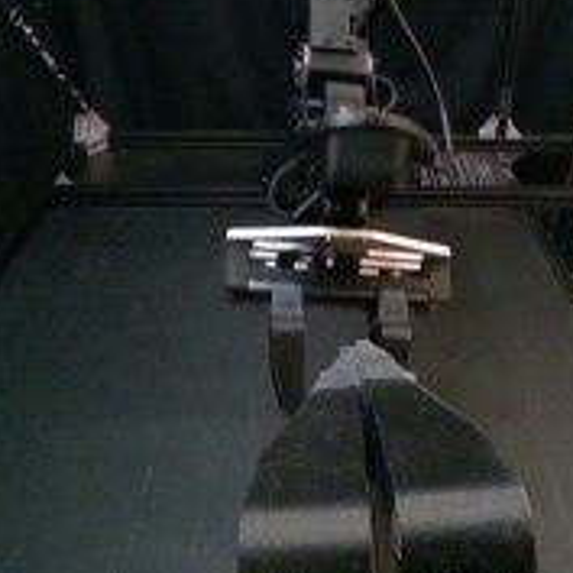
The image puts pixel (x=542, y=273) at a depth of 644 mm.
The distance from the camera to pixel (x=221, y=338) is 583 mm.
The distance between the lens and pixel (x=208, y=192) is 798 mm.
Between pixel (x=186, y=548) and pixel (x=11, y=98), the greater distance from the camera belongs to pixel (x=11, y=98).
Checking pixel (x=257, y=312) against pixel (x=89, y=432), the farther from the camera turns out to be pixel (x=257, y=312).
